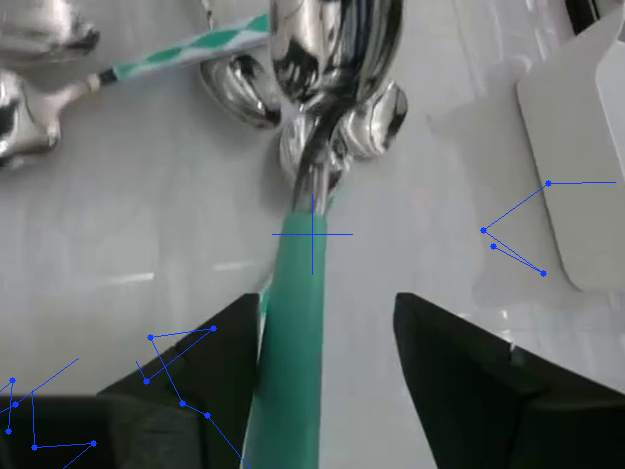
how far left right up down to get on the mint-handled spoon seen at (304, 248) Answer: Left: 0.6 cm; up: 1.8 cm.
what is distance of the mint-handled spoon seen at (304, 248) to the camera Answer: Approximately 10.1 cm.
